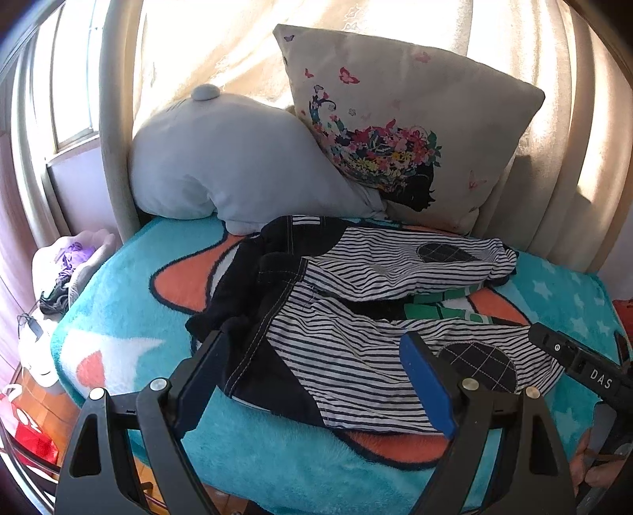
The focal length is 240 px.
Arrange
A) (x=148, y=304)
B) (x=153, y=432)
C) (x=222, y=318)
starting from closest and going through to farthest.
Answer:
(x=153, y=432) < (x=222, y=318) < (x=148, y=304)

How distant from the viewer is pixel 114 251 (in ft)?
2.177

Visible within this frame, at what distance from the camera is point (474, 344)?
21.7 cm

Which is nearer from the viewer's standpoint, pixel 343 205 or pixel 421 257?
pixel 421 257

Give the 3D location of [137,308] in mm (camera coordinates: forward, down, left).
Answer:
(230, 50, 210)

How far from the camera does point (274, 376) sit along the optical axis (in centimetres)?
18.4

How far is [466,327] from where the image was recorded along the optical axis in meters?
0.232

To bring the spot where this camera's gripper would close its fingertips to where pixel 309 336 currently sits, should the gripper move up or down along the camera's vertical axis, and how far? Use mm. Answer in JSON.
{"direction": "down", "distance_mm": 27}

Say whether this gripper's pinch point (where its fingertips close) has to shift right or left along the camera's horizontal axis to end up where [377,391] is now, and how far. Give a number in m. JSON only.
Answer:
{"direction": "right", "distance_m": 0.051}

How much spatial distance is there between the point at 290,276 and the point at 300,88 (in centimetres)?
25.8

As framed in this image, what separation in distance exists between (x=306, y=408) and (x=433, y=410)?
0.393ft

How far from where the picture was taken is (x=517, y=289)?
0.966 ft

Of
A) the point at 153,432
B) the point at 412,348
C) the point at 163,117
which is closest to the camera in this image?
the point at 153,432

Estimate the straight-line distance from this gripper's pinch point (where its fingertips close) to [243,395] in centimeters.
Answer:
9.3

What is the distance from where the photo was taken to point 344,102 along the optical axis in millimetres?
257

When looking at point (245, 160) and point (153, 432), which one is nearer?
point (153, 432)

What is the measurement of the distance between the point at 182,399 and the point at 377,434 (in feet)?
0.531

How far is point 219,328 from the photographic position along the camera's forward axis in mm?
197

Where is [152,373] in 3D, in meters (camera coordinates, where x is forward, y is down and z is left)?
(0.178, 0.103, 0.156)

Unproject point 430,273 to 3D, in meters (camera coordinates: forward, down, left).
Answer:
(0.256, 0.008, -0.133)

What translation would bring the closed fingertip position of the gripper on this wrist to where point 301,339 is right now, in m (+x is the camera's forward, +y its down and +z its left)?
(0.074, 0.029, 0.011)

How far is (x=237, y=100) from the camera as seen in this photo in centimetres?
29.8

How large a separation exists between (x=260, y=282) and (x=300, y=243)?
3.67 inches

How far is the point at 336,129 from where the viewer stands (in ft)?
0.970

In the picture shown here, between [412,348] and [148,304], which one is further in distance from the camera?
[148,304]

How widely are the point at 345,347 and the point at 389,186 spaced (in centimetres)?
24.6

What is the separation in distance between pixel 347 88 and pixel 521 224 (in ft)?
1.426
